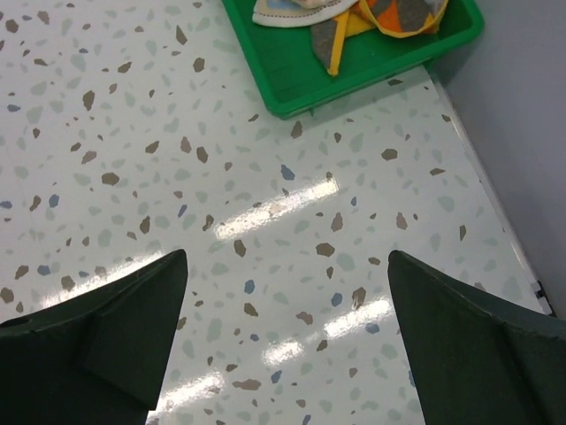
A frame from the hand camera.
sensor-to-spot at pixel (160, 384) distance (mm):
120
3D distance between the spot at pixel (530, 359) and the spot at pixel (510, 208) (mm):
437
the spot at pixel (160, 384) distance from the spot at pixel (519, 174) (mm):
427
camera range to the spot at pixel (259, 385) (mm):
387
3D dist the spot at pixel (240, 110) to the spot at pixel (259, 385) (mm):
319
